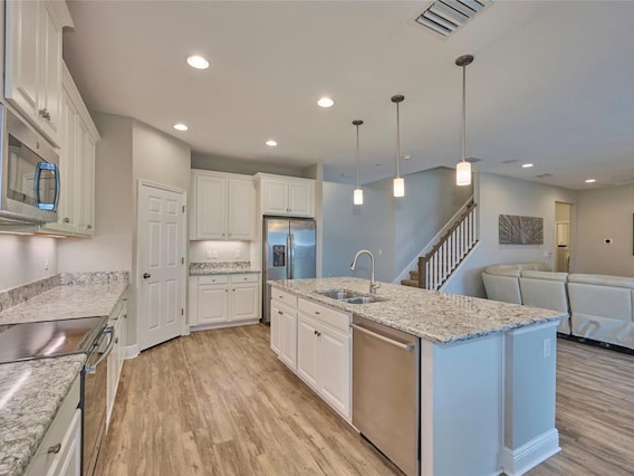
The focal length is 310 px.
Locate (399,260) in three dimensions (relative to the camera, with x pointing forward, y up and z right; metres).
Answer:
(7.38, -0.55, 1.97)

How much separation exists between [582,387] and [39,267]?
5.18 m

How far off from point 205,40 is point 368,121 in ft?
6.69

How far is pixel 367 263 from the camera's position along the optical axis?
770 centimetres

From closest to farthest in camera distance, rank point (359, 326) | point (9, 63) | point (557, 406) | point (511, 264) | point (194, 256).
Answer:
point (9, 63)
point (359, 326)
point (557, 406)
point (194, 256)
point (511, 264)

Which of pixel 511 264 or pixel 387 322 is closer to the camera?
pixel 387 322

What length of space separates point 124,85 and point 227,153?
2233mm

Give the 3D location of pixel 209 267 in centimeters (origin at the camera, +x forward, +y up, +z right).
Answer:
(520, -50, -182)

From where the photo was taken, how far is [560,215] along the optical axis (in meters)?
9.03

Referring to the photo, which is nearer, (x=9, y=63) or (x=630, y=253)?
(x=9, y=63)

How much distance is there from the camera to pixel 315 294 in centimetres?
280

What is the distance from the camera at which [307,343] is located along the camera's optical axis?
282cm

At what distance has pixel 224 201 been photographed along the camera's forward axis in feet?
16.8

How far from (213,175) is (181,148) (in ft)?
2.29

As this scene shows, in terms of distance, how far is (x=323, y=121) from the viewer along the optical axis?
3687 millimetres

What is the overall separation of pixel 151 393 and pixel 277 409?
3.99 ft

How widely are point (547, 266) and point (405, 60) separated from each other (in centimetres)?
685

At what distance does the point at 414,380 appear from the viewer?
169 centimetres

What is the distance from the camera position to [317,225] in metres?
5.60

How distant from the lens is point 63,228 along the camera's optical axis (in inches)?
88.0

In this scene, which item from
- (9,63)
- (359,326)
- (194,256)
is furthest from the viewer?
(194,256)

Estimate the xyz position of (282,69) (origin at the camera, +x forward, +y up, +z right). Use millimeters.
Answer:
(2600, 1421, -287)

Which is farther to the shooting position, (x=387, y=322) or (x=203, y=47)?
(x=203, y=47)
